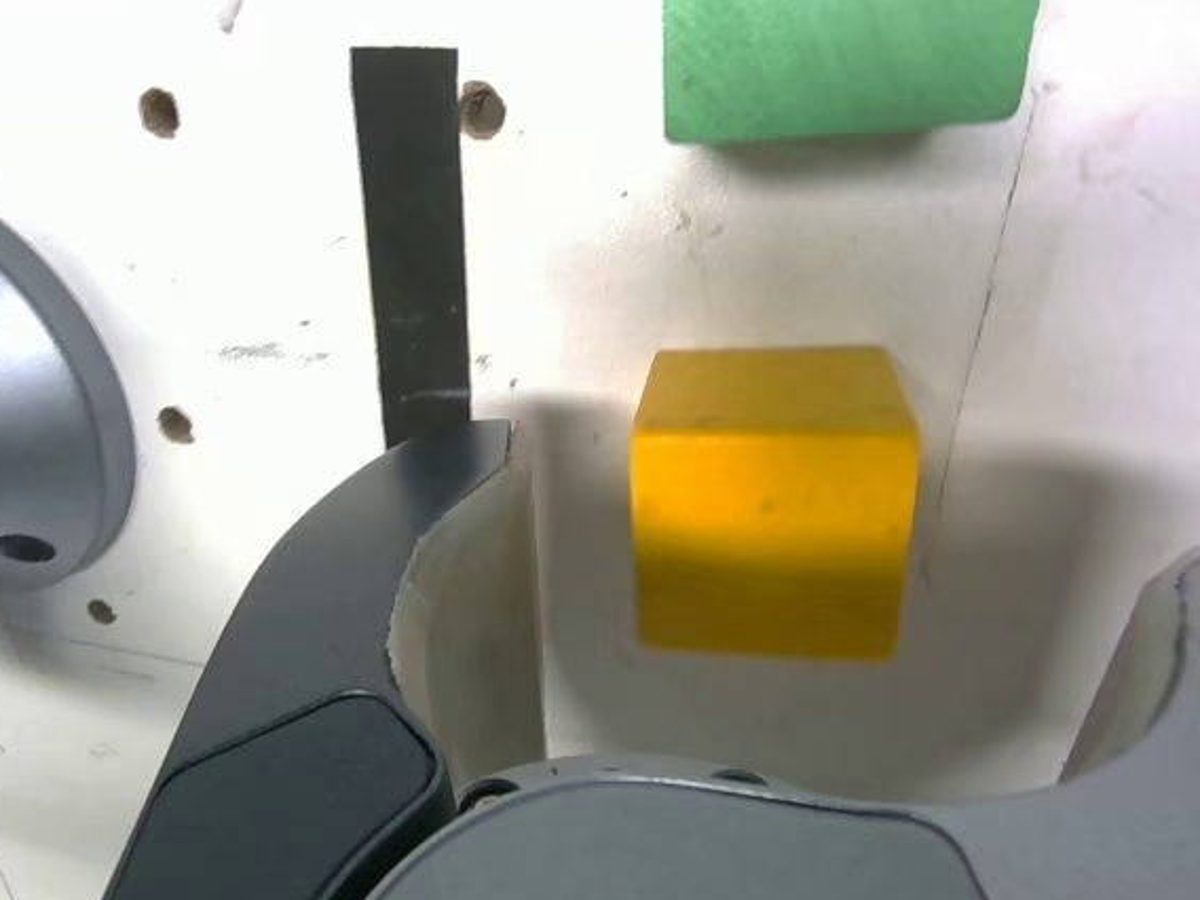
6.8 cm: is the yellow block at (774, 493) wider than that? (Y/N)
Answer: N
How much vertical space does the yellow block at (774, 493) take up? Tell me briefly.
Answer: It's 4.0 cm tall.
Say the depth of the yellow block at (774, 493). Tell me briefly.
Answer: I'd say 12.1 cm.
